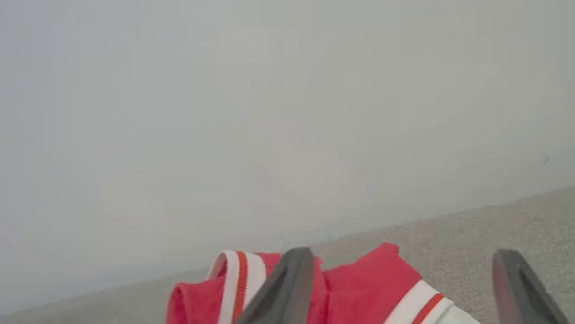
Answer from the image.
depth of the wall at pixel (175, 34)
Use mm.

511 mm

the surface at (529, 240) vs the surface at (26, 223), which is further away

the surface at (26, 223)

checking depth order, the surface at (120, 146) or the surface at (319, 0) nearer the camera?

the surface at (319, 0)

How much distance lies between the surface at (149, 270) and the wall at pixel (175, 34), point to point (mm)?

309 mm

